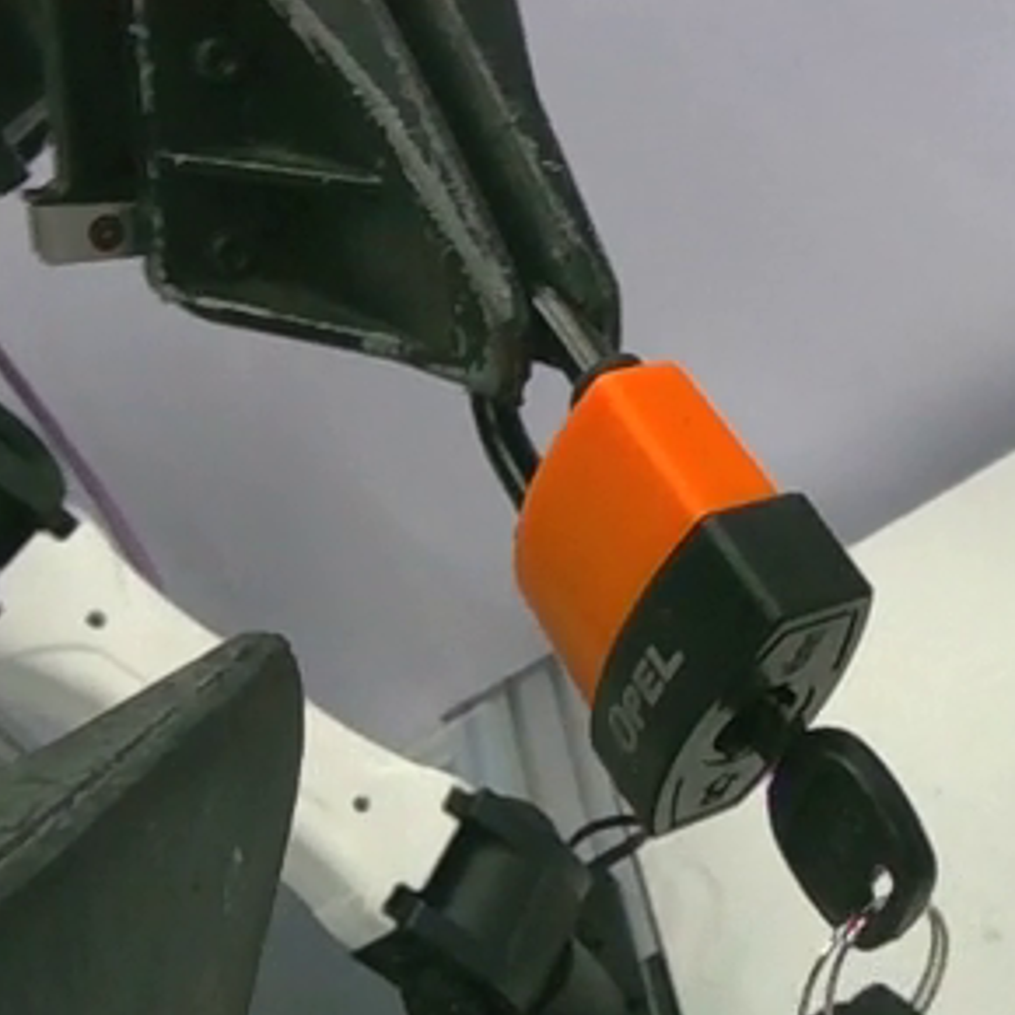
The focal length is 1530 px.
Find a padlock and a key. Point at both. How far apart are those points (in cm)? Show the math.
Padlock: at (680, 565), depth ~ 17.1 cm
Key: at (845, 820), depth ~ 16.9 cm
Offset in the image plane ~ 3.4 cm
Depth offset = 17.1 - 16.9 = 0.2 cm
Total distance = sqrt(offset in the image plane**2 + depth offset**2) = sqrt(3.4**2 + 0.2**2) = 3.4 cm
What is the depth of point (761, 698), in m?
0.173
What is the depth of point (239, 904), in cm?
12.8
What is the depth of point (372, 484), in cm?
83.9
